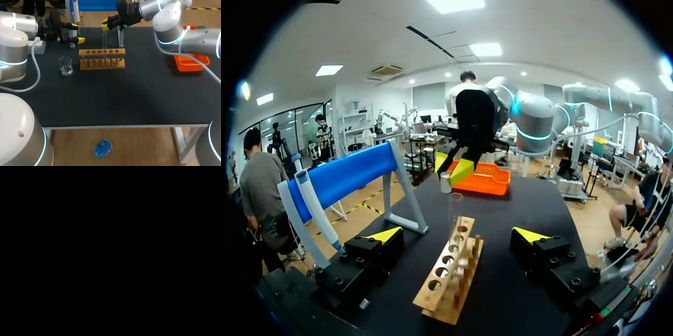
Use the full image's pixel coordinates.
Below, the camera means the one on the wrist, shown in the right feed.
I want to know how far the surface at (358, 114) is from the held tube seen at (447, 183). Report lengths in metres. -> approx. 4.85 meters
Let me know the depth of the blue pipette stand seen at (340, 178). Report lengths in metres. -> approx. 0.21 meters
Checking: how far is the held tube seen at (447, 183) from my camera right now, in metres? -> approx. 0.20 meters
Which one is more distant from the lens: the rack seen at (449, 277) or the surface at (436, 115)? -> the surface at (436, 115)
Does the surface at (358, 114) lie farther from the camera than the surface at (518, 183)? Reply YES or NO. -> YES
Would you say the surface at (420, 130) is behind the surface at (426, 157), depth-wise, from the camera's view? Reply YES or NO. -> NO
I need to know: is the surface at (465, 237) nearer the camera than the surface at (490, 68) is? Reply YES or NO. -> YES
